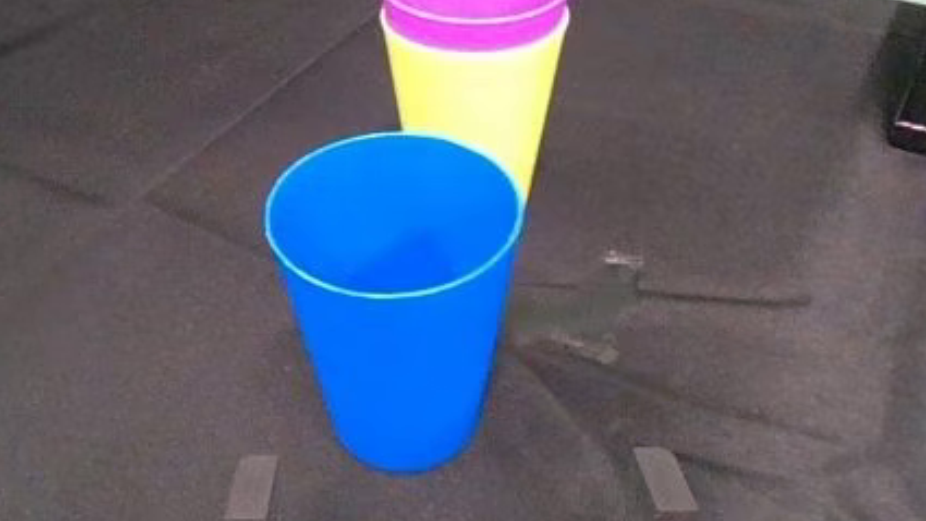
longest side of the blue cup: 9.1 centimetres.
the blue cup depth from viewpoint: 25.2 centimetres.
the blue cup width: 5.5 centimetres.
